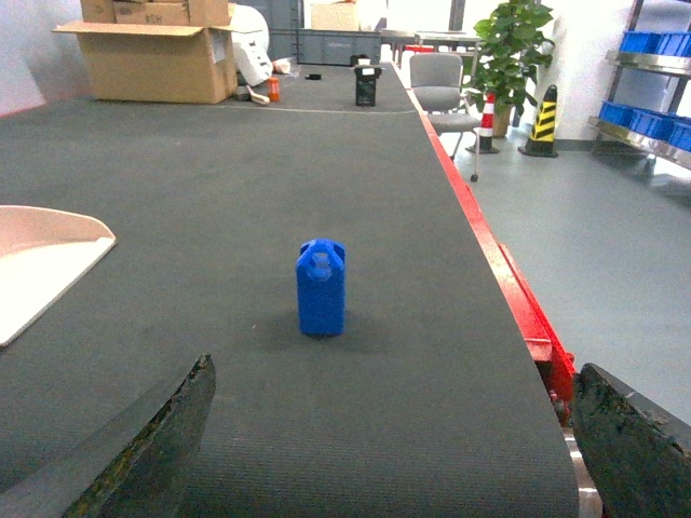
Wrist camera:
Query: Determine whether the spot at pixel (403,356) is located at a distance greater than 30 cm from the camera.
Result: Yes
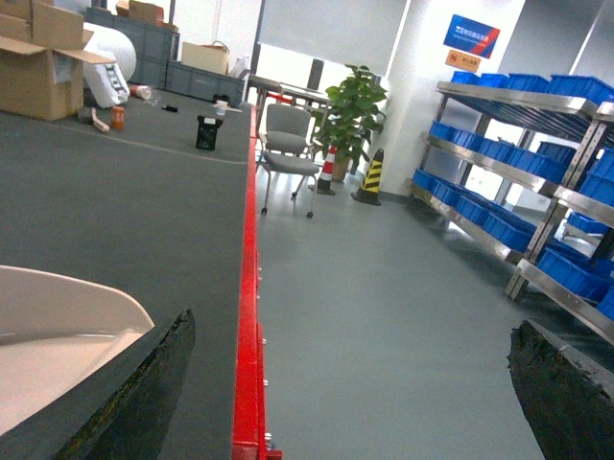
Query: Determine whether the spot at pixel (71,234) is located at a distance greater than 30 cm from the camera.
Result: Yes
